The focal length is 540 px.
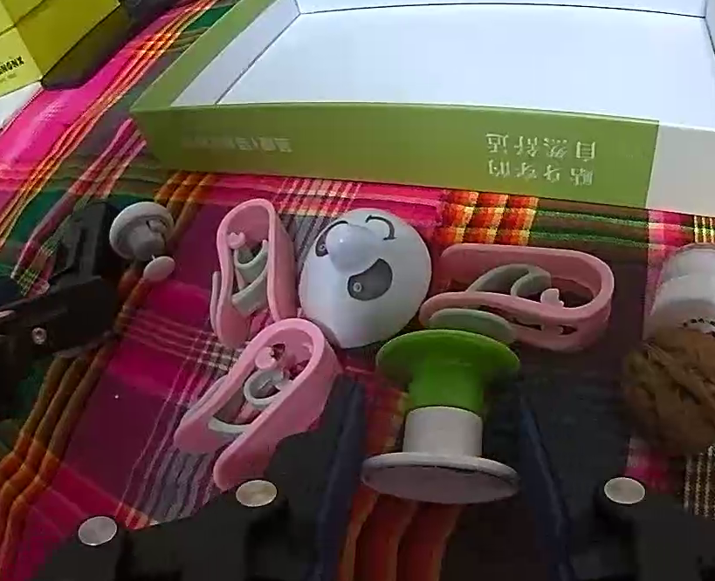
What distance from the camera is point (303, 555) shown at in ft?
0.241

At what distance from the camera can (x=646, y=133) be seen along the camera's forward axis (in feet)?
0.425

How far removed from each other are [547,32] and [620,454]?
0.197 meters

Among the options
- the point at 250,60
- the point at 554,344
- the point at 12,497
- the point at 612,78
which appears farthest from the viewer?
the point at 250,60

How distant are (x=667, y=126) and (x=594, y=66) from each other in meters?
0.090

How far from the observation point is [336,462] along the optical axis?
91 mm

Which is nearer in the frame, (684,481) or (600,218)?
(684,481)

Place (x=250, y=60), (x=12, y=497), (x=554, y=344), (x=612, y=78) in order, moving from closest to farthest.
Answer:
(x=554, y=344) → (x=12, y=497) → (x=612, y=78) → (x=250, y=60)

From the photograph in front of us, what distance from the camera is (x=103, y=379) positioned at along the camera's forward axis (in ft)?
0.565

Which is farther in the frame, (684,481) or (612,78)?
(612,78)

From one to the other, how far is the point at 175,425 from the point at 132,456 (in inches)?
0.72

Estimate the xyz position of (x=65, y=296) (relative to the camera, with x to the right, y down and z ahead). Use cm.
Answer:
(-9.3, 0.3, 15.3)

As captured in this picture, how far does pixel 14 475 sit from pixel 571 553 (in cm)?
18.3

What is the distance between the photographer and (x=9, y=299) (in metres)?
0.202

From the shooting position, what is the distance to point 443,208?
0.174m

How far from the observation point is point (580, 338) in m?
0.128

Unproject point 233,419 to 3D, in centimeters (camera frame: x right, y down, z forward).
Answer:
(-3.3, 3.4, 13.7)

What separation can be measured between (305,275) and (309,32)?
186mm

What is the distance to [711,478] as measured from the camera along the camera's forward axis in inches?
3.95

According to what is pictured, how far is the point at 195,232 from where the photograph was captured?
20.2 cm

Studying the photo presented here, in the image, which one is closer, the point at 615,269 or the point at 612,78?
the point at 615,269

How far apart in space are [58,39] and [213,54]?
301 millimetres

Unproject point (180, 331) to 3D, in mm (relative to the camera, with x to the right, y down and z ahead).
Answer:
(-60, 14, 175)
